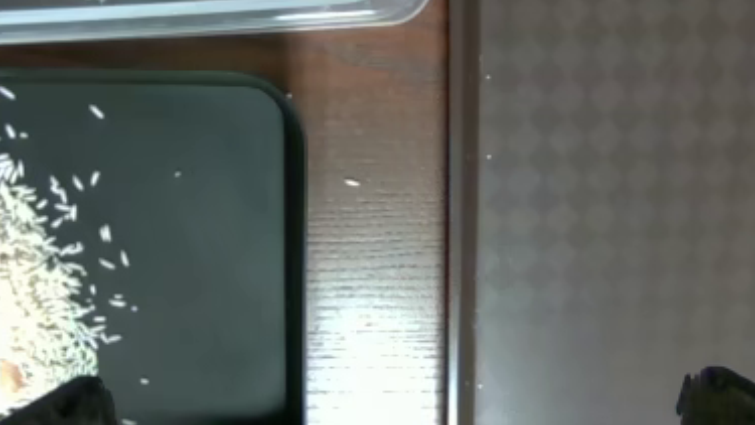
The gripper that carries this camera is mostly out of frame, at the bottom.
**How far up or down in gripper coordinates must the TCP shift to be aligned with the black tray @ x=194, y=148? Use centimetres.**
The TCP, moving up or down in the end effector's frame to center on the black tray @ x=194, y=148, needs to go 3.2 cm down.

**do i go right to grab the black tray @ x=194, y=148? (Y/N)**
N

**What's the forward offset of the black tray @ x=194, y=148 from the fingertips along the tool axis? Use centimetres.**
The along-axis distance from the fingertips to the black tray @ x=194, y=148 works out to 16.8 cm.

